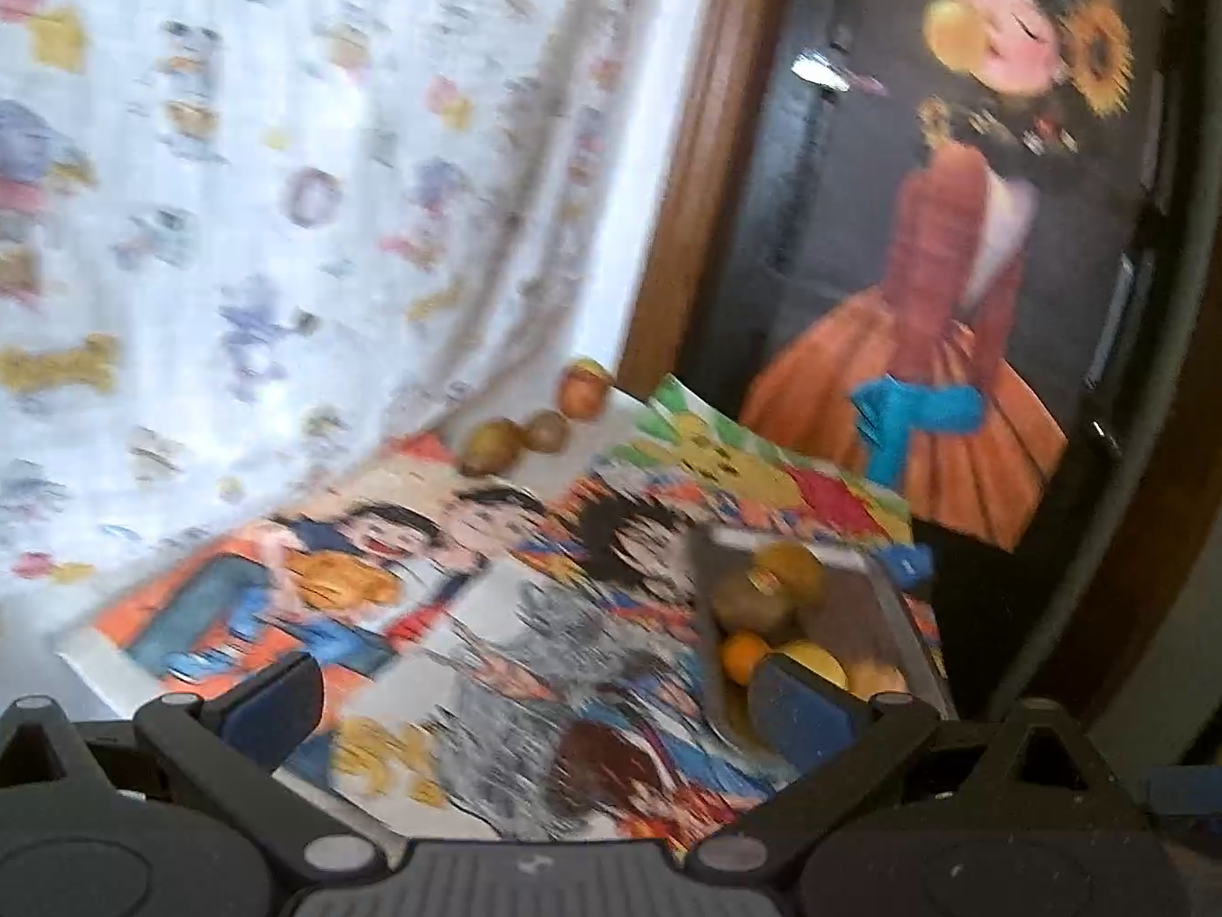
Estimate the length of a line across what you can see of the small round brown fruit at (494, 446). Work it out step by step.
True size ≈ 5.9 cm
Endpoints: (461, 451), (524, 443)
Size in the image = √((524 - 461)² + (451 - 443)²) = 64 px
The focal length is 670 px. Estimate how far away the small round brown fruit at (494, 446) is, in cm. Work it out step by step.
Distance = focal length × true size / size in the image = 670 × 5.9 / 64 = 61.8 cm
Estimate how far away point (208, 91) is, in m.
0.25
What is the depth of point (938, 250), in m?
0.88
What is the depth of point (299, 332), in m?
0.37
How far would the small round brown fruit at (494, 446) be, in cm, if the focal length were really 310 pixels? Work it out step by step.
Distance = focal length × true size / size in the image = 310 × 5.9 / 64 = 28.6 cm
